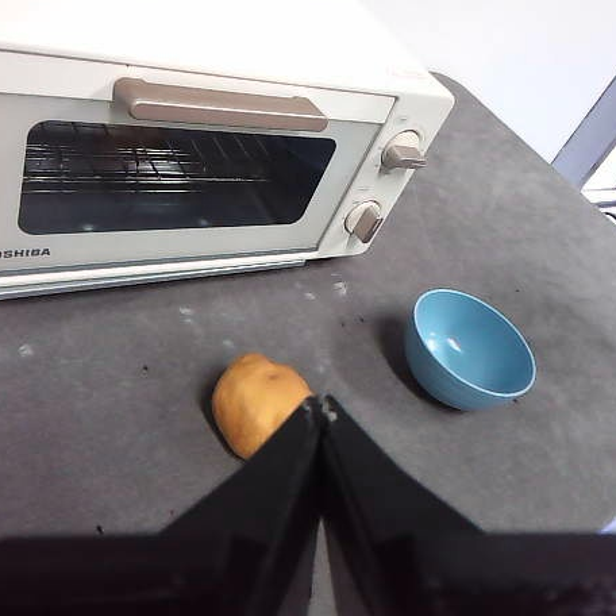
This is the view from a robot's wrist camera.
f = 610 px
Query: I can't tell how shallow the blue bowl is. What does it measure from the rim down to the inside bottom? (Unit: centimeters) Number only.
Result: 4.9
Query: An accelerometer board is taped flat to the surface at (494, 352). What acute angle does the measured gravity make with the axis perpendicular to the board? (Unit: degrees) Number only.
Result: 58
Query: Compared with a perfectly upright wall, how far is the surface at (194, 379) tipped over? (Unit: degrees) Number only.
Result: 90
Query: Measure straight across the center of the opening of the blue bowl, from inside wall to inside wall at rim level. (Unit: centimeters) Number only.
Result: 10.9
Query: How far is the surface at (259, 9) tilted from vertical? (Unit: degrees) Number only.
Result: 89
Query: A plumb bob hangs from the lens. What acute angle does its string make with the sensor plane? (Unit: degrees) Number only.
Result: 41
